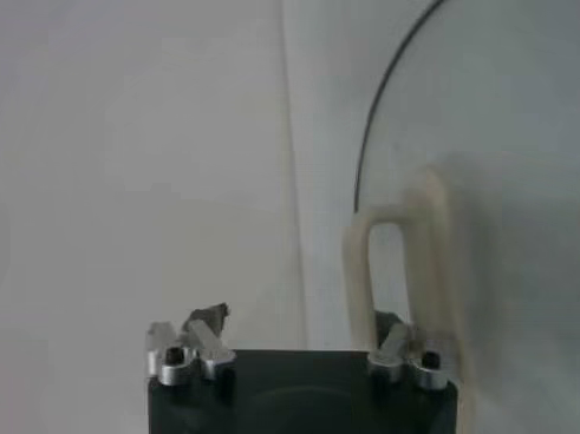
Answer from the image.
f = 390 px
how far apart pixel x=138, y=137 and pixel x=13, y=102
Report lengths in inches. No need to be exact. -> ~6 inches
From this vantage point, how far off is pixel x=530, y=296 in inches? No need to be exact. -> ~7 inches
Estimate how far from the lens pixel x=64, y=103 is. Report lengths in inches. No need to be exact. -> ~18 inches
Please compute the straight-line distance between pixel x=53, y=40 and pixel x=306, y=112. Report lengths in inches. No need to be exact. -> ~12 inches
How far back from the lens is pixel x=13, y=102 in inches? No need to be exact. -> ~17 inches
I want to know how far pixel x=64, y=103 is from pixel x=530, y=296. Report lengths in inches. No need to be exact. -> ~20 inches
